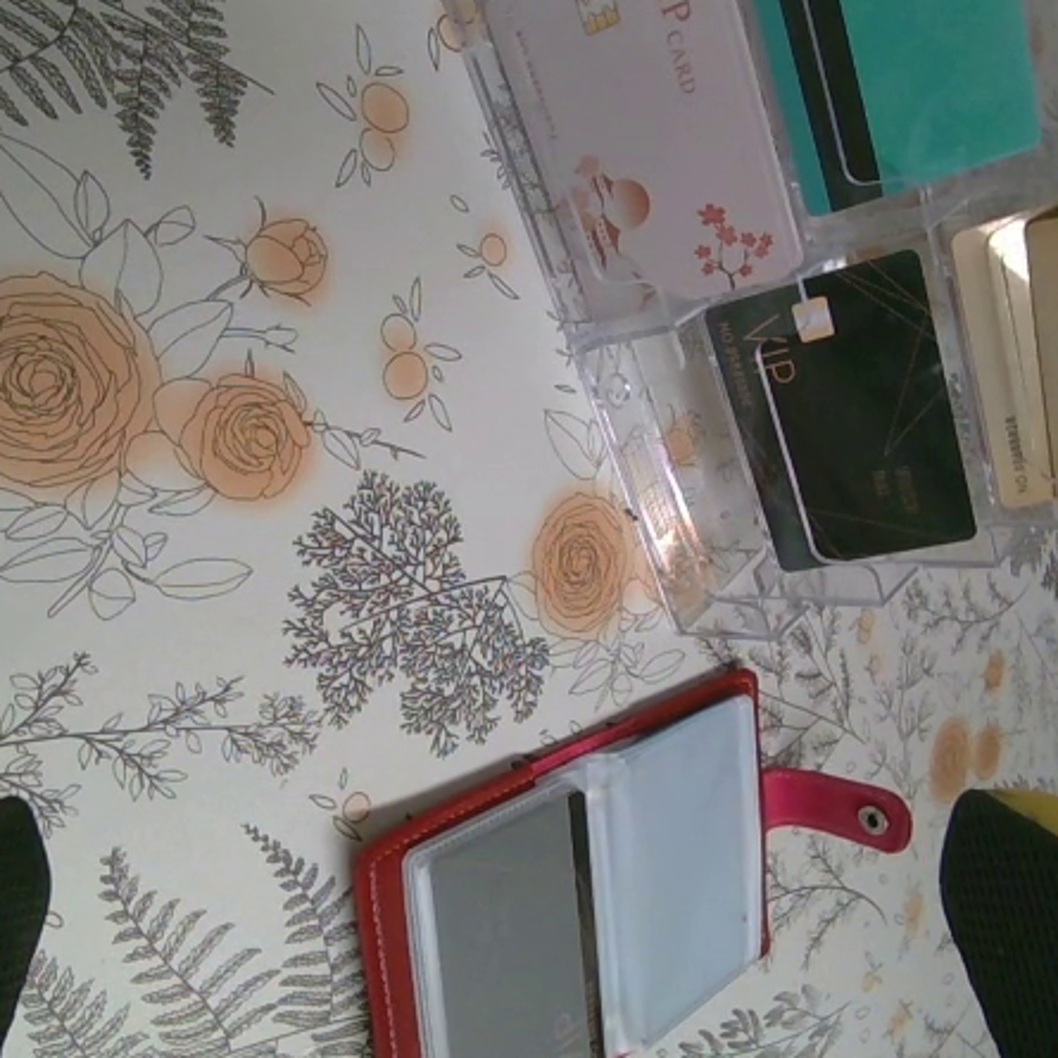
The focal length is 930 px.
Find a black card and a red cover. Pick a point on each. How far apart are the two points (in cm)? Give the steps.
Black card: pixel (833, 376), depth ≈ 24.6 cm
Red cover: pixel (842, 807), depth ≈ 30.7 cm
Gap across the image ≈ 13.8 cm
Depth gap = 30.7 − 24.6 = 6.1 cm
Total distance = √(gap across the image² + depth gap²) = √(13.8² + 6.1²) = 15.1 cm
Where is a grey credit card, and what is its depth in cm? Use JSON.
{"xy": [509, 890], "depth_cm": 23.6}
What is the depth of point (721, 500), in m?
0.299
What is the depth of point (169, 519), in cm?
18.6
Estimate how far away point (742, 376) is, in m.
0.254
